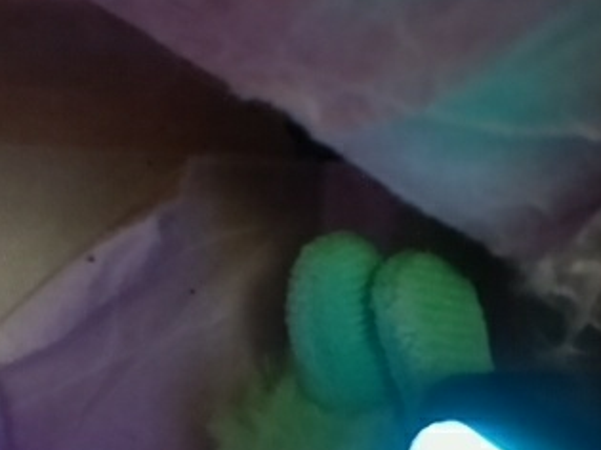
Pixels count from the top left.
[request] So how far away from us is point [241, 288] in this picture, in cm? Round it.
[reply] It's about 10 cm away.
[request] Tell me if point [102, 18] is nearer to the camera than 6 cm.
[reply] nope
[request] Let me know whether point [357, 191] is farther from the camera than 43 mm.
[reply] yep
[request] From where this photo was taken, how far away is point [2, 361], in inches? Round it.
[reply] Somewhere near 3 in.
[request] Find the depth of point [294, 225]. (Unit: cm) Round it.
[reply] 10 cm from the camera.
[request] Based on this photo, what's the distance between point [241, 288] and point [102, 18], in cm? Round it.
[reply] That's roughly 5 cm.
